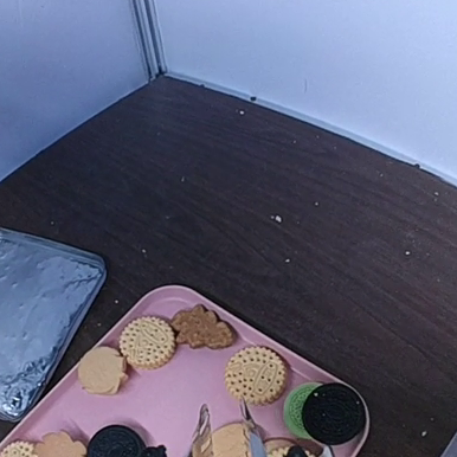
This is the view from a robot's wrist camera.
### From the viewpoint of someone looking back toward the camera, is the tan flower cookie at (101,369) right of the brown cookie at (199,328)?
yes

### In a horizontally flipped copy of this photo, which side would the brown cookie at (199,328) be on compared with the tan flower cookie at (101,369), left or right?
left

